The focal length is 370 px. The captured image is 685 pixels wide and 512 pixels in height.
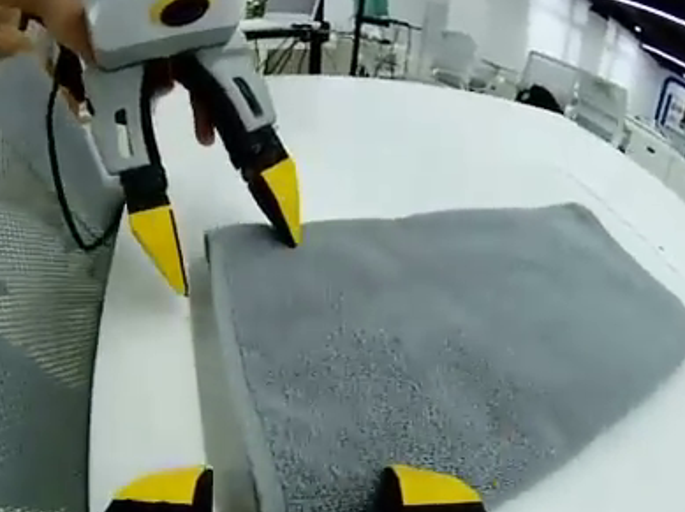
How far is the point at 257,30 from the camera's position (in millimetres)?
725

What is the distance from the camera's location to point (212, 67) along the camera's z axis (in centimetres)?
18.5

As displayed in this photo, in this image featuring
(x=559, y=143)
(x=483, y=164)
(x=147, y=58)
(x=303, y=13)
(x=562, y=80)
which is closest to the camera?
(x=147, y=58)

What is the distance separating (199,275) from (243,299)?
4.9 centimetres

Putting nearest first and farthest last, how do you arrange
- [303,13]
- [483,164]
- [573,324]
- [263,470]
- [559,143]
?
[263,470] → [573,324] → [483,164] → [559,143] → [303,13]

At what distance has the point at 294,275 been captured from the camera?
201mm

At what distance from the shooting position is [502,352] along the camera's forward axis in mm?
171

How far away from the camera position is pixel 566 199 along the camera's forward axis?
15.72 inches

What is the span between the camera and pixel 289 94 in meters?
0.609

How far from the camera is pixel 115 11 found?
0.113 meters

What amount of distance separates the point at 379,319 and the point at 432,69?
143.09 inches

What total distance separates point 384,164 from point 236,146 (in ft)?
0.693

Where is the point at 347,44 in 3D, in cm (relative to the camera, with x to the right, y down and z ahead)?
(7.8, -131.3, 205.3)

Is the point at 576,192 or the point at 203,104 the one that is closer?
the point at 203,104

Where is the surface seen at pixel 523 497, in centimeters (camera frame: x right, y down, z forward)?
(8.5, 10.0, 12.5)

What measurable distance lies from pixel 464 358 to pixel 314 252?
0.103 metres

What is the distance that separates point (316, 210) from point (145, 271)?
135 millimetres

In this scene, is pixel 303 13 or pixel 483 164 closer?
pixel 483 164

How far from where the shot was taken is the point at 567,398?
0.153 meters

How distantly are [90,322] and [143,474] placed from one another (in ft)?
0.345

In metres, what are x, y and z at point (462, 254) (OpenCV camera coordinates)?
(0.078, -0.003, 0.237)

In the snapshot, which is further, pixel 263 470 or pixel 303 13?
pixel 303 13

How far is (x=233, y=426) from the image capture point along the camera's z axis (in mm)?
139
